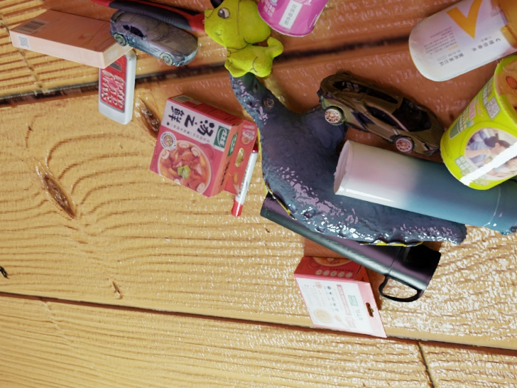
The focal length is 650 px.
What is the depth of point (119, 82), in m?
0.948
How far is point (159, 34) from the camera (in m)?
0.829
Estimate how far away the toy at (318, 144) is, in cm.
81.8
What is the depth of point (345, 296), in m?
0.965
